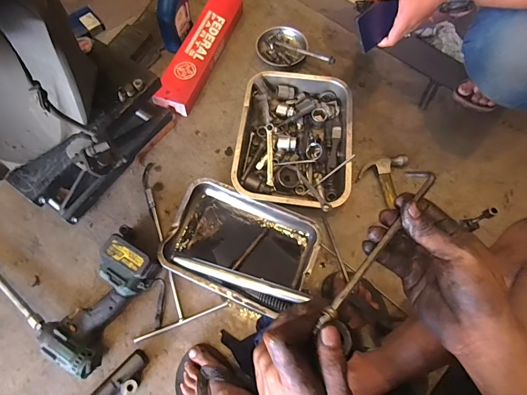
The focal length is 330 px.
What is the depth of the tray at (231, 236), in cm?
72.1
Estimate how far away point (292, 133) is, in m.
0.783
